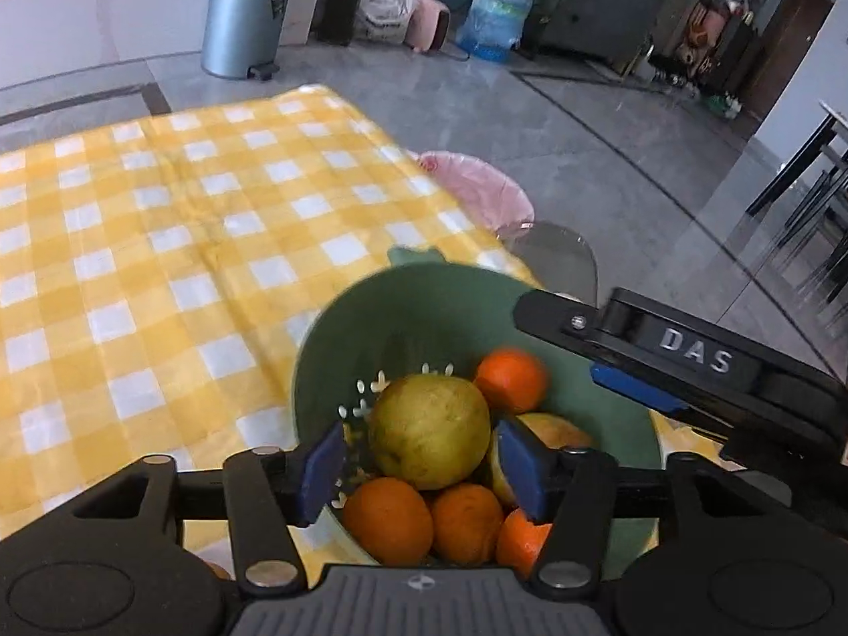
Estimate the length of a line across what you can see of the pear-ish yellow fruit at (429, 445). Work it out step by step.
Actual span ≈ 5.9 cm
Opposite edges: (429, 374), (429, 490)
Span in the image = 490 − 374 = 116 px
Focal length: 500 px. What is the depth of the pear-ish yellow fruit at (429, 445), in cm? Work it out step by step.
Distance from the camera = focal length × actual span ÷ span in the image = 500 × 5.9 ÷ 116 = 25.4 cm
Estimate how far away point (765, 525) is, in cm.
6.2
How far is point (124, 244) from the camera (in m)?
0.315
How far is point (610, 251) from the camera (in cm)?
135.7
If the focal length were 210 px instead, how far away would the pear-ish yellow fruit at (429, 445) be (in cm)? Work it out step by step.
Distance from the camera = focal length × actual span ÷ span in the image = 210 × 5.9 ÷ 116 = 10.7 cm
